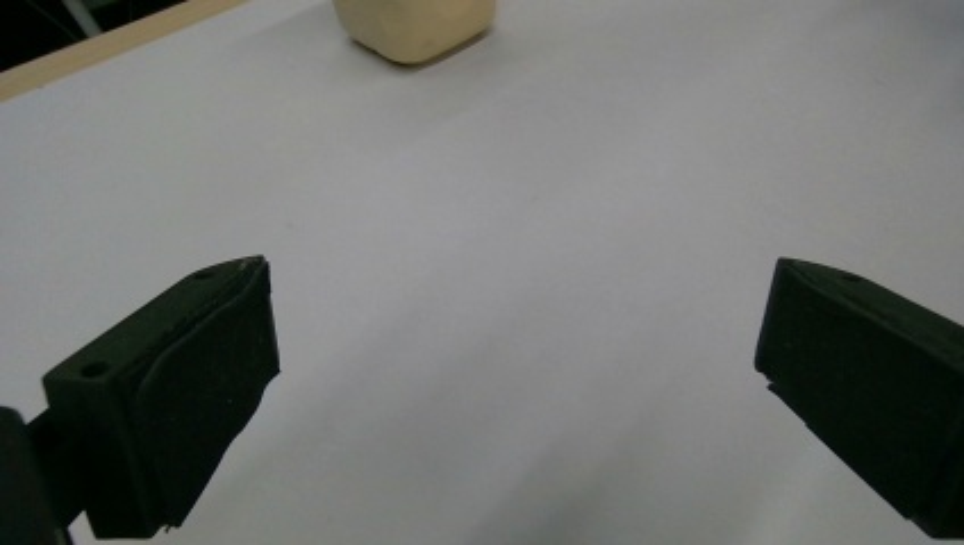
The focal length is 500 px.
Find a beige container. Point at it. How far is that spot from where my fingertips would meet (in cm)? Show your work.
Where the fingertips would meet: at (526, 281), depth ≈ 11.2 cm
Beige container: at (412, 28), depth ≈ 27.0 cm
Forward = object depth - fingertip depth = 27.0 - 11.2 = 15.8 cm
Right of the fingertips ≈ -4.8 cm
Down from the fingertips ≈ -13.7 cm
Total distance = √(forward² + right² + down²) = √(15.8² + (-4.8)² + (-13.7)²) = 21.5 cm
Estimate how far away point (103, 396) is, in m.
0.056
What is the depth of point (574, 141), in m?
0.247
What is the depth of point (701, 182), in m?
0.225
